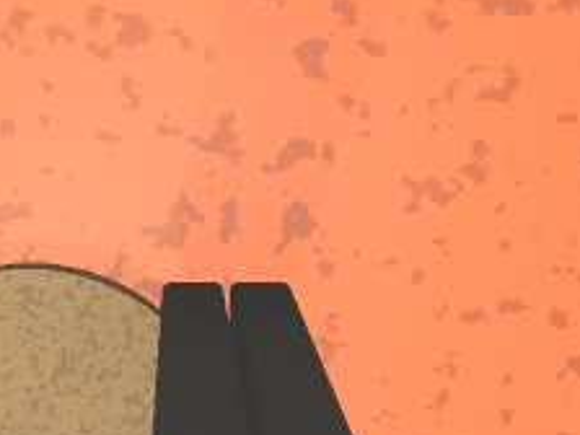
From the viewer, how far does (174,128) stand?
140mm

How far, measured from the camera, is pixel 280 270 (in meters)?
0.154

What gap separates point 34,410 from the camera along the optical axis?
151mm

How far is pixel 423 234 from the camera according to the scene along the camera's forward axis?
0.157 m

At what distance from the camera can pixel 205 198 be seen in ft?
0.479

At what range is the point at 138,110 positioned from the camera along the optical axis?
13.8 cm
